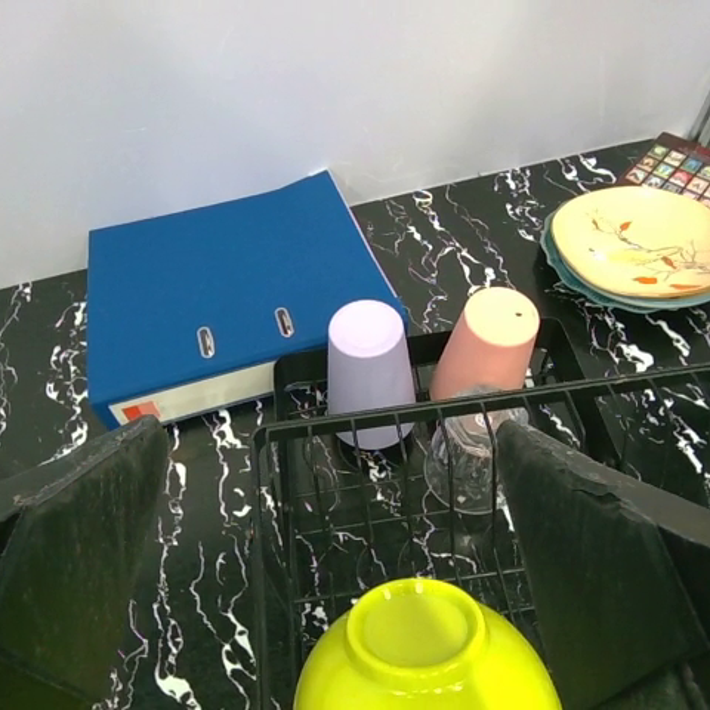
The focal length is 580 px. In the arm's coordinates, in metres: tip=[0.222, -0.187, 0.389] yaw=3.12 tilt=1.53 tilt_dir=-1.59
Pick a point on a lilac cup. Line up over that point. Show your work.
Lilac cup: pixel (369, 355)
Spot straight below the gripper: (360, 686)
Error right in the image ≈ 0.013 m
Error up in the image ≈ 0.201 m
Image right, in the arm's axes = (cos(yaw), sin(yaw)) = (cos(3.12), sin(3.12)) = (-1.000, 0.022)
Image up, in the arm's axes = (-sin(yaw), cos(yaw)) = (-0.022, -1.000)
Move = error right × image right + error up × image up = 0.013 × (-1.000, 0.022) + 0.201 × (-0.022, -1.000) = (-0.017, -0.201) m
New position = tip + move = (0.222, -0.187) + (-0.017, -0.201) = (0.205, -0.388) m
Distance to move = √((-0.017)² + (-0.201)²) = 0.202 m
Lined up before moving (within 0.02 m)? 0.202 ≥ 0.02, so no
